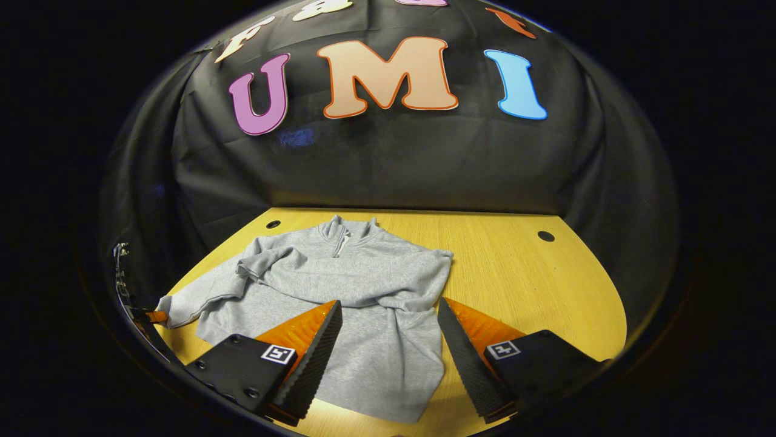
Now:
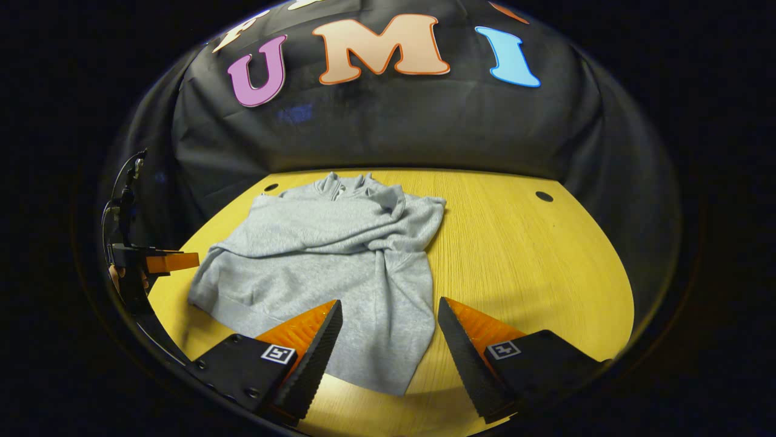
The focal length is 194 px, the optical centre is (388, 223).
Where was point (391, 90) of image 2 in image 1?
[398, 126]
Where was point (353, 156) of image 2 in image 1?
[357, 196]
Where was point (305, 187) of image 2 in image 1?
[309, 231]
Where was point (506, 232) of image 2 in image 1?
[510, 279]
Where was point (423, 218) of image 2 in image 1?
[432, 273]
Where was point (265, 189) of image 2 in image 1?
[267, 226]
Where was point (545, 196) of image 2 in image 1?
[547, 236]
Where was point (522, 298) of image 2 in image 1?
hidden
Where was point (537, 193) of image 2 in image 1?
[539, 233]
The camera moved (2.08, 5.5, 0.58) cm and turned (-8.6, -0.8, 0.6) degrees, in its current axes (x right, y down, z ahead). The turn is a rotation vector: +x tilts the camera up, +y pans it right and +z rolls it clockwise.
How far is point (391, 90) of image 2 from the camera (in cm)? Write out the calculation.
Same point in image 1: (398, 126)
Lens distortion: too large to triangulate
Depth ~ 41.5 cm
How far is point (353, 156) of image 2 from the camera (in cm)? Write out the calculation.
Same point in image 1: (357, 196)
Lens distortion: too large to triangulate
Depth ~ 57.9 cm
